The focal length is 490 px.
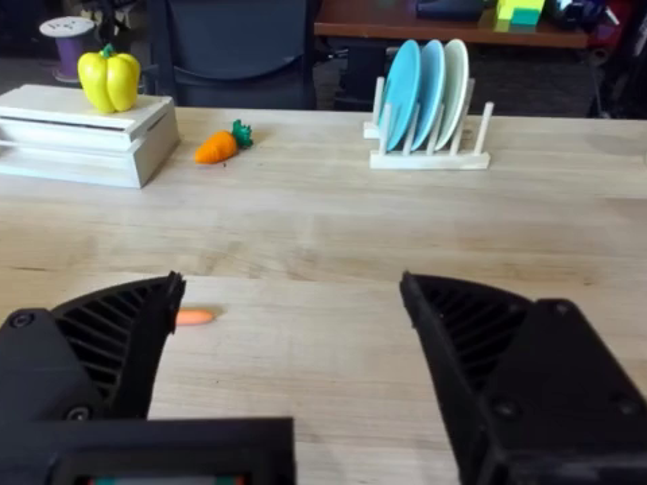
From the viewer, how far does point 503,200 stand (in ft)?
1.646

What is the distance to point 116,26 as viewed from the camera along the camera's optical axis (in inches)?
97.64

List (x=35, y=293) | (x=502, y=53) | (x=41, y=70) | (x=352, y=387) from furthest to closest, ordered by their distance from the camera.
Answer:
(x=502, y=53) > (x=41, y=70) > (x=35, y=293) > (x=352, y=387)

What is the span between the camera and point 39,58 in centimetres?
284.0

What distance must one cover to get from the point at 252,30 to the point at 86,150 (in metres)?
0.764

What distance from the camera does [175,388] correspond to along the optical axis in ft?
1.054

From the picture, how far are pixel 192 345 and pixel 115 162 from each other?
9.48 inches

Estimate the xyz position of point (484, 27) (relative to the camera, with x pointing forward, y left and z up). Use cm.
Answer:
(131.2, -41.8, 56.2)

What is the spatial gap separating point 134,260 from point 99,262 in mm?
30

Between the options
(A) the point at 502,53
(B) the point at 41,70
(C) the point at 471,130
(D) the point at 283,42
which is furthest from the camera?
(A) the point at 502,53

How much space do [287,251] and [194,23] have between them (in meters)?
0.896

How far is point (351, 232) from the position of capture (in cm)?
45.4

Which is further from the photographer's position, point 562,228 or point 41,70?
point 41,70

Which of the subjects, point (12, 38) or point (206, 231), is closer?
point (206, 231)

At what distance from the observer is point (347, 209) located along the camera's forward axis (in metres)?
0.479

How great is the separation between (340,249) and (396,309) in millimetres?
79

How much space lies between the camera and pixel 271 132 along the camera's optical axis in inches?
23.27

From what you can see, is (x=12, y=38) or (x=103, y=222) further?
(x=12, y=38)

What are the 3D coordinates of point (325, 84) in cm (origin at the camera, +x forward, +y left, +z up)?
(215.2, -0.7, 69.3)

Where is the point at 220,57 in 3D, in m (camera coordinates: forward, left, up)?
(1.168, 0.249, 0.448)

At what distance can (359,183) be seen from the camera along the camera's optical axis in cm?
51.6

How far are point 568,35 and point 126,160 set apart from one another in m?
1.227

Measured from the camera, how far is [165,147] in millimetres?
533
